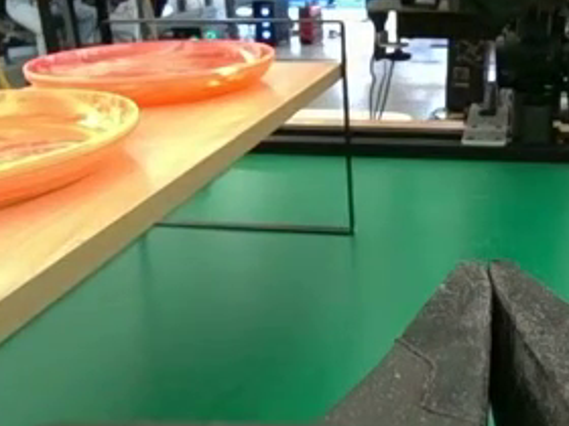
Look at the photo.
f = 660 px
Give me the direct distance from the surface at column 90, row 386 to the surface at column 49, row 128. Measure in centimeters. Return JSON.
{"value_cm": 16.3}

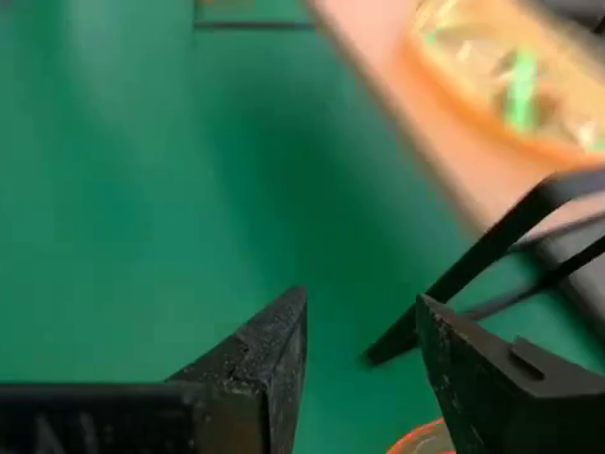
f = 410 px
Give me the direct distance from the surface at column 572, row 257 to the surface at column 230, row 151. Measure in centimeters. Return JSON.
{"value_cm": 30.1}

